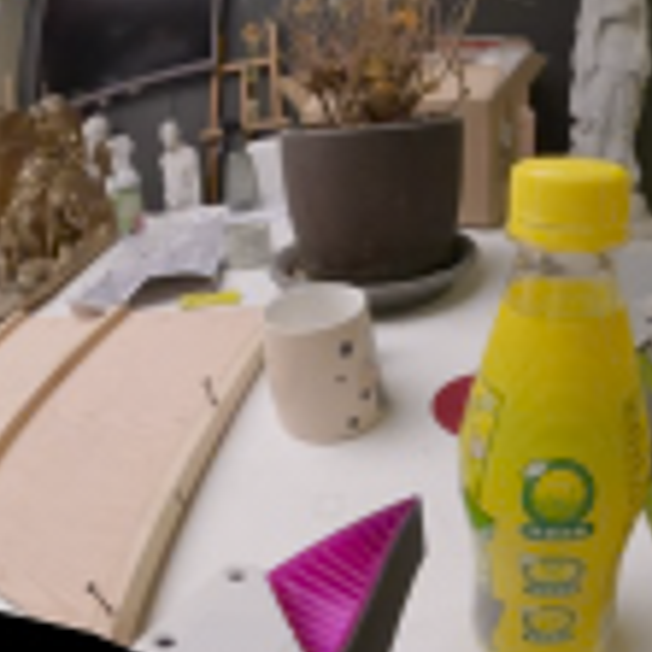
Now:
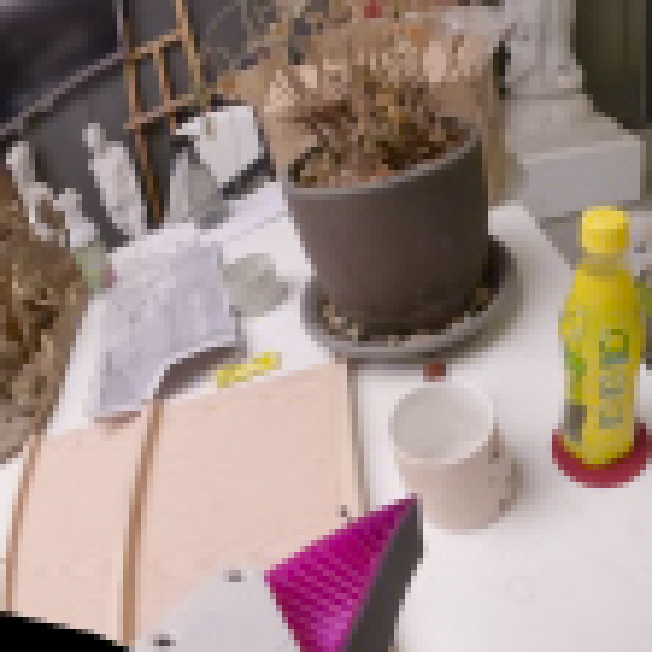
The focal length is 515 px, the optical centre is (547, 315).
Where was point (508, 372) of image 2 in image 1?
[430, 336]
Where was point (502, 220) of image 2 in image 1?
[488, 237]
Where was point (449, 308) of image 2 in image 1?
[396, 272]
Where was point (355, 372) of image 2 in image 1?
hidden
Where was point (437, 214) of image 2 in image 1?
[396, 170]
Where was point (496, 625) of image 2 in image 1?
[288, 529]
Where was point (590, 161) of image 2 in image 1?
[634, 258]
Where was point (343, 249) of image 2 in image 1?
[309, 188]
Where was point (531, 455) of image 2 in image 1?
[413, 399]
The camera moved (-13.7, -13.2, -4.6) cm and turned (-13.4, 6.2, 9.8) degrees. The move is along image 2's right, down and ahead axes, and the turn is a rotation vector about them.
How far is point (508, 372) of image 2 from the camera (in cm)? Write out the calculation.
Same point in image 1: (430, 336)
Lens distortion: small
With the camera's turn undone = (430, 336) rotated by (13.4, -6.2, -9.8) degrees = (363, 239)
Disparity in x = 363 - 508 = -145 px
Pixels from centre = 363 - 547 = -184 px
Depth = (focal length * move right - pixels from centre * move ahead) / disparity = (515 * (-13.7) - (-184) * (-4.6)) / (-145) = (-7055.5 - 846.4) / (-145) = -7901.9 / (-145) = 54.5 cm
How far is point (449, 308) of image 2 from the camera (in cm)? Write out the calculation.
Same point in image 1: (396, 272)
Lens distortion: small
With the camera's turn undone = (396, 272) rotated by (13.4, -6.2, -9.8) degrees = (309, 176)
Disparity in x = 309 - 449 = -140 px
Pixels from centre = 309 - 547 = -238 px
Depth = (focal length * move right - pixels from centre * move ahead) / disparity = (515 * (-13.7) - (-238) * (-4.6)) / (-140) = (-7055.5 - 1094.8) / (-140) = -8150.3 / (-140) = 58.2 cm
